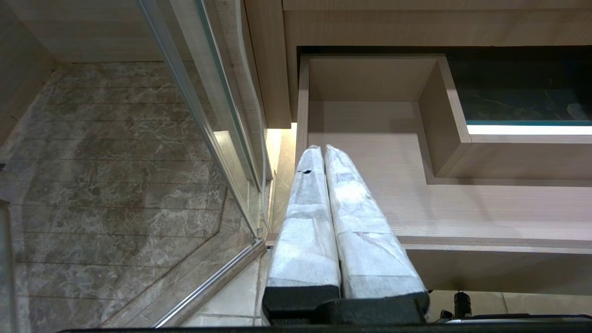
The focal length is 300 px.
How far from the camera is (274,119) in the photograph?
708 mm

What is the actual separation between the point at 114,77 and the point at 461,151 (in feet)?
3.85

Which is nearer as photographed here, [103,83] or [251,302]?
[251,302]

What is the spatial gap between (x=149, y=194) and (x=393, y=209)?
66.1 cm

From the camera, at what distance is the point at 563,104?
2.364ft

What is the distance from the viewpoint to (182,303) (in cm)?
68.1

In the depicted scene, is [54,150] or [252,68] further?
[54,150]

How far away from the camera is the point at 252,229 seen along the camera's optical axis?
70.5 cm

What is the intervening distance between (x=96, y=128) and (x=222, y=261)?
649 mm

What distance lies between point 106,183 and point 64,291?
0.964ft

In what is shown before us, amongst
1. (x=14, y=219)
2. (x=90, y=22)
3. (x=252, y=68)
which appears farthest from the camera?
(x=90, y=22)

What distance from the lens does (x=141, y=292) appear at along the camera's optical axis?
0.71 metres

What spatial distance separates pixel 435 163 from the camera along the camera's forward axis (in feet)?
1.92

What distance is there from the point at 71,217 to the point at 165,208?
0.26 m

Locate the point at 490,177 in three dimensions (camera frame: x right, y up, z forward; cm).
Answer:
(37.2, -0.8, 58.1)

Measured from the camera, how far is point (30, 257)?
30.45 inches

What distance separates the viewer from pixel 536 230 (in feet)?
1.75

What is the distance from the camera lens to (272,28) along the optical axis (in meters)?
0.51

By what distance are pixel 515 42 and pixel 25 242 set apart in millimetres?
1201

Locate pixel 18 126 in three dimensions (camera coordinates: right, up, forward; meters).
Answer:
(-0.939, 0.158, 1.016)

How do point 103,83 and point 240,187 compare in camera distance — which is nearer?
point 240,187

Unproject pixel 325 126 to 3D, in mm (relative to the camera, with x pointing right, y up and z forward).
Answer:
(62, 101, 660)

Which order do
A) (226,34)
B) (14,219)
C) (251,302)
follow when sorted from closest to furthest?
(226,34)
(251,302)
(14,219)
